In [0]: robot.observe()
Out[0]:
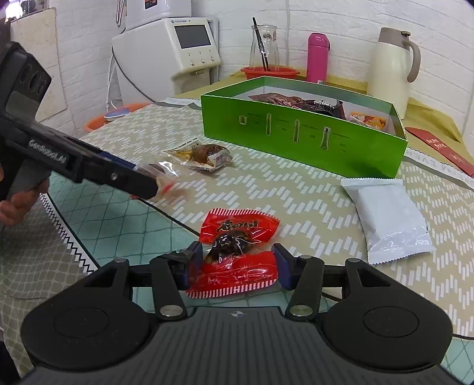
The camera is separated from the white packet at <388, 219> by 15.7 centimetres.
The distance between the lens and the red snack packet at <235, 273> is 12.5 centimetres.
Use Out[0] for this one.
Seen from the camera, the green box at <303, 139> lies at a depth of 25.3 centimetres.
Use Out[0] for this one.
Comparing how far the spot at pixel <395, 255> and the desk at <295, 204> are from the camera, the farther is the desk at <295, 204>.
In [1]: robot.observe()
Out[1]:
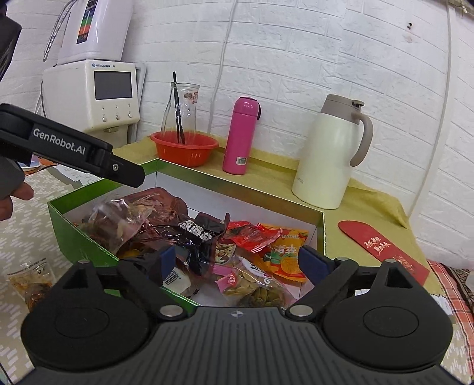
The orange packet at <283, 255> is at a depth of 27.2 centimetres.
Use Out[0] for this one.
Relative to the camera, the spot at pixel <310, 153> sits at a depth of 25.9 centimetres.
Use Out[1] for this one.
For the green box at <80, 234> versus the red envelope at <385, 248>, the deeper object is the red envelope.
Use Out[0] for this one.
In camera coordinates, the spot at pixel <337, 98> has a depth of 37.7 centimetres.
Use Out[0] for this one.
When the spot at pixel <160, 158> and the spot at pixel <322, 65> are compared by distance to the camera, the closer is the spot at pixel <160, 158>.
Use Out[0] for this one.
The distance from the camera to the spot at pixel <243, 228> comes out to 15.2 centimetres.
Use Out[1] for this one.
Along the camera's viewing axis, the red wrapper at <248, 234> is 27.1 centimetres out.
